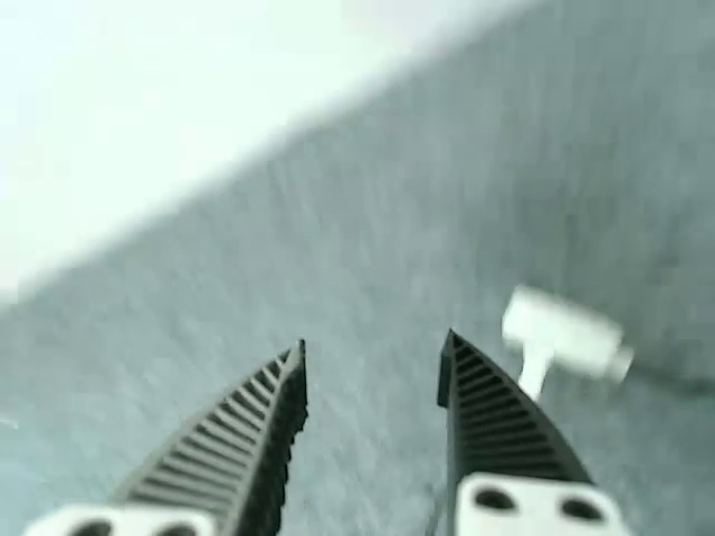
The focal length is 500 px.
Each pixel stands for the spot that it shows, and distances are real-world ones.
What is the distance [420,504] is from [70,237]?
0.307 m

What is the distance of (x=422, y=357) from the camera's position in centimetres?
27.8

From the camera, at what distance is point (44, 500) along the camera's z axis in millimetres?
360

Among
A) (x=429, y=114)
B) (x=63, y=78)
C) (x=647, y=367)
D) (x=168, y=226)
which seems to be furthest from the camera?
(x=168, y=226)

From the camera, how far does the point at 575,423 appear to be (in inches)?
9.55

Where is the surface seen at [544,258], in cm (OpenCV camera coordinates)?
(10.0, -0.5, 26.7)

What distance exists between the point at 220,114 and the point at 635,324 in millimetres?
261

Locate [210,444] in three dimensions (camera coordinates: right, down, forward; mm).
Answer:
(-26, 31, 90)

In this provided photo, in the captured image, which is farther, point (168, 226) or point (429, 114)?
point (168, 226)

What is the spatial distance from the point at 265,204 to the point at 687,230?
24.5cm

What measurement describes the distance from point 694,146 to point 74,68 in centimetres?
31.5

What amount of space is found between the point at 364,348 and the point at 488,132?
0.145m

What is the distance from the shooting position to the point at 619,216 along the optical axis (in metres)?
0.257

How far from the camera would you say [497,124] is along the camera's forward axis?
29.3 centimetres

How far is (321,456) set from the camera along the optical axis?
0.942 ft

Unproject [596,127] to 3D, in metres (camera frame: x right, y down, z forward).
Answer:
(0.129, -0.076, 0.271)

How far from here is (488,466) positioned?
0.082m

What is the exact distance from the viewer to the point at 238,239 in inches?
13.63

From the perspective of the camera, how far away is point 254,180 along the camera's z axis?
35.3 centimetres

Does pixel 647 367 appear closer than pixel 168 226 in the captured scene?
Yes

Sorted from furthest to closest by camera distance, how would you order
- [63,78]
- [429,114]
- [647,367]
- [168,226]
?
[168,226] > [429,114] > [63,78] > [647,367]

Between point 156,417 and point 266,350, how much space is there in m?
0.093

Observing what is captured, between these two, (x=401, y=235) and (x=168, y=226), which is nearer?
(x=401, y=235)
